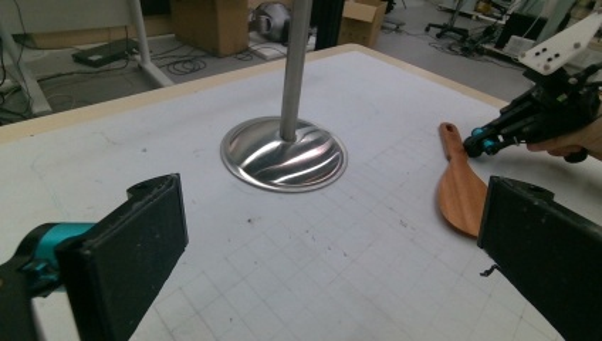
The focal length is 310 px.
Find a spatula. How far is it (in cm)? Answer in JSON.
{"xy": [457, 195], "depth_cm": 32.8}
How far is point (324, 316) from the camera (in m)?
0.222
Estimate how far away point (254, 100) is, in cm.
46.2
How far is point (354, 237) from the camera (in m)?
0.280
